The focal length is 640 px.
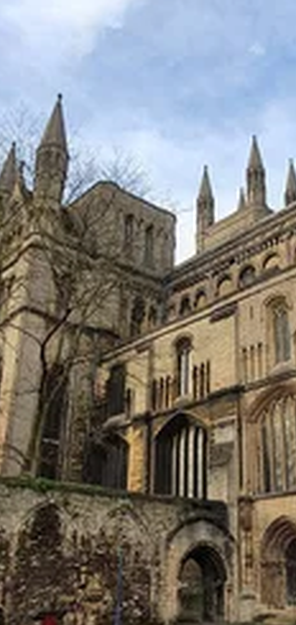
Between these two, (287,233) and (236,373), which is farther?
(287,233)

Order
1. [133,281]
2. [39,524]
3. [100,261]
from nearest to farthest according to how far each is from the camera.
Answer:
1. [39,524]
2. [100,261]
3. [133,281]

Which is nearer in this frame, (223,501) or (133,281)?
(223,501)

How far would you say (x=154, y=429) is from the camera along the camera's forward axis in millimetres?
28811

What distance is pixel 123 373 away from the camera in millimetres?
32741

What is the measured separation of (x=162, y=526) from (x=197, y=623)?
12.0 feet

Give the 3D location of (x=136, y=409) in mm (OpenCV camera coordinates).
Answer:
(-469, 4545, 30053)

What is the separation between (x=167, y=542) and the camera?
20.9 meters

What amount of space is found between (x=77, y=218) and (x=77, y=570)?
23.7 m

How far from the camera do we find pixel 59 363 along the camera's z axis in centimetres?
3418

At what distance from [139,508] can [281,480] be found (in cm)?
560

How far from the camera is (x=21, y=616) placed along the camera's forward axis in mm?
17215

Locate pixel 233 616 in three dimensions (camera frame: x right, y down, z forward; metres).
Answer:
(2.98, 10.47, 21.88)

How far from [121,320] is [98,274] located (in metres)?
7.03

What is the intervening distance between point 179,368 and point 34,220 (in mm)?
11497

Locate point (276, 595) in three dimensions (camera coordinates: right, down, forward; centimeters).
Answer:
(443, 967, 2154)

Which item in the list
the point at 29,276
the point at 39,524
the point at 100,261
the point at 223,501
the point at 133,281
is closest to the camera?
the point at 39,524

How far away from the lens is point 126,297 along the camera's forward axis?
38822 millimetres

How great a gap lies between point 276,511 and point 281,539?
0.99 meters

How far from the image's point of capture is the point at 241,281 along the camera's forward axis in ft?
112

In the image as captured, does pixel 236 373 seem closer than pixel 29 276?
Yes

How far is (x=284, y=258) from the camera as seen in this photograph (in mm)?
31277

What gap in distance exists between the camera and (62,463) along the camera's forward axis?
3170 cm
